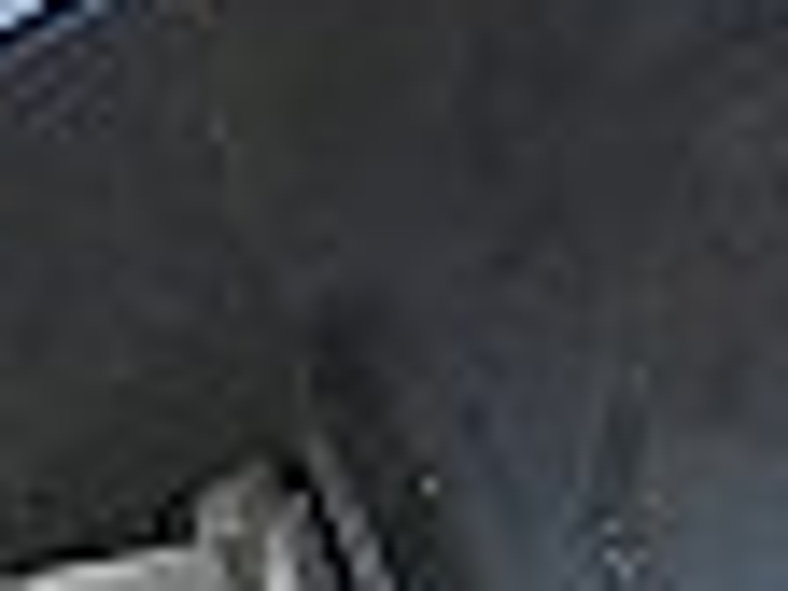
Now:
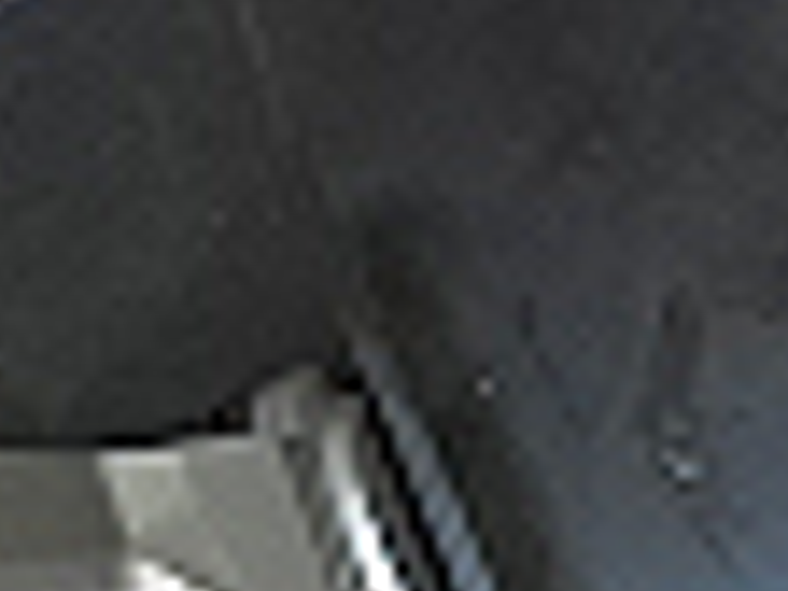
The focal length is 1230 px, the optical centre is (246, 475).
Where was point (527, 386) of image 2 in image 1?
[472, 486]
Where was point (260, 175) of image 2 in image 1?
[220, 263]
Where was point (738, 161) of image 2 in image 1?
[683, 272]
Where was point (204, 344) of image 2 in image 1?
[161, 429]
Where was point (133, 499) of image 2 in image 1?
out of view
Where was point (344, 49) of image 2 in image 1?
[304, 145]
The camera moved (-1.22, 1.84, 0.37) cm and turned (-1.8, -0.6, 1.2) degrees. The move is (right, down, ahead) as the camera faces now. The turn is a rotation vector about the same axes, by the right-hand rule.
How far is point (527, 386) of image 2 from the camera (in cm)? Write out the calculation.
Same point in image 1: (472, 486)
Lens distortion: small
Corrected for the turn = (472, 486) rotated by (1.8, 0.6, -1.2) degrees = (485, 442)
Parallax in y = 442 - 386 = 56 px
Pixels from centre = 442 - 475 = -33 px
Depth = (focal length · move down - pixels from centre · move ahead) / parallax = (1230 · 1.84 - (-33) · 0.37) / 56 = (2263.2 - (-12.21)) / 56 = 2275.41 / 56 = 40.6 cm
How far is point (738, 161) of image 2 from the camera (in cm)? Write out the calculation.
Same point in image 1: (683, 272)
Lens distortion: small
Corrected for the turn = (683, 272) rotated by (1.8, 0.6, -1.2) degrees = (695, 222)
Parallax in y = 222 - 161 = 61 px
Pixels from centre = 222 - 475 = -253 px
Depth = (focal length · move down - pixels from centre · move ahead) / parallax = (1230 · 1.84 - (-253) · 0.37) / 61 = (2263.2 - (-93.61)) / 61 = 2356.81 / 61 = 38.6 cm
